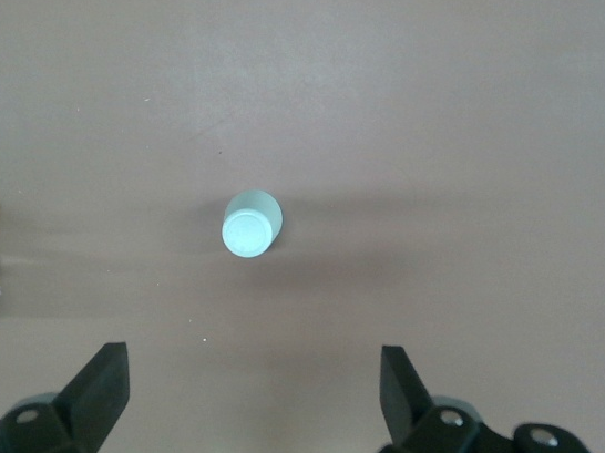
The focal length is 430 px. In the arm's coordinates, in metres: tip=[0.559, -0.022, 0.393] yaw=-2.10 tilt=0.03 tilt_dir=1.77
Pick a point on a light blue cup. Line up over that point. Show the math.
Light blue cup: pixel (254, 214)
Spot straight below the gripper: (282, 204)
Gap right in the image ≈ -0.029 m
Gap up in the image ≈ 0.004 m
Image right, in the arm's axes = (cos(yaw), sin(yaw)) = (cos(-2.10), sin(-2.10)) = (-0.505, -0.863)
Image up, in the arm's axes = (-sin(yaw), cos(yaw)) = (0.863, -0.505)
Move = gap right · image right + gap up · image up = -0.029 · (-0.505, -0.863) + 0.004 · (0.863, -0.505) = (0.018, 0.023) m
New position = tip + move = (0.559, -0.022) + (0.018, 0.023) = (0.577, 0.001) m
Distance to move = √(0.018² + 0.023²) = 0.029 m
Lined up to begin with (within 0.02 m)? 0.029 ≥ 0.02, so no
